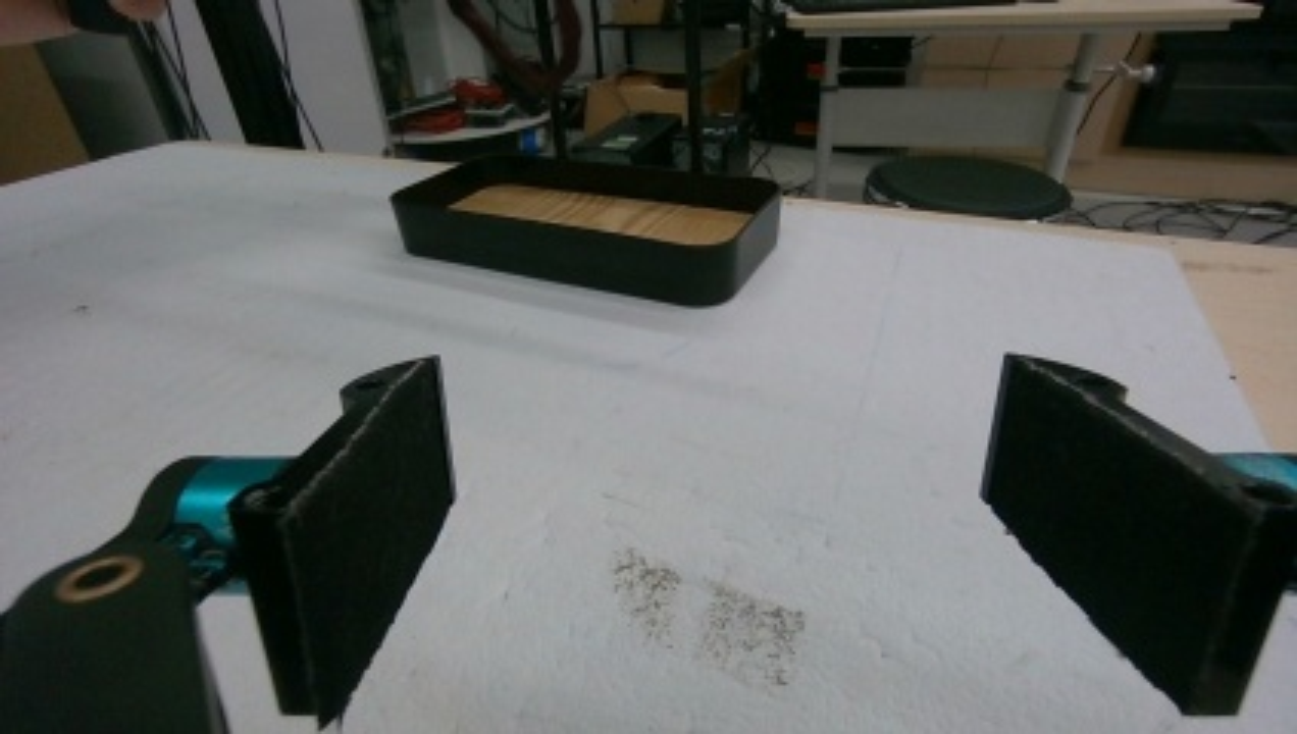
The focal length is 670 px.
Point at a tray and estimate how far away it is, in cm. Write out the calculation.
Location: (665, 221)
Opposite edges: (391, 207), (772, 247)
Size in the image = sqrt((772 - 391)**2 + (247 - 207)**2) = 383 px
Physical size ~ 19.7 cm
Depth = focal length * physical size / size in the image = 670 * 19.7 / 383 = 34.5 cm
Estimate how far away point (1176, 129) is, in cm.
203.8
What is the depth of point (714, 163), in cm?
164.5
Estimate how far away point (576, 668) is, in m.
0.154
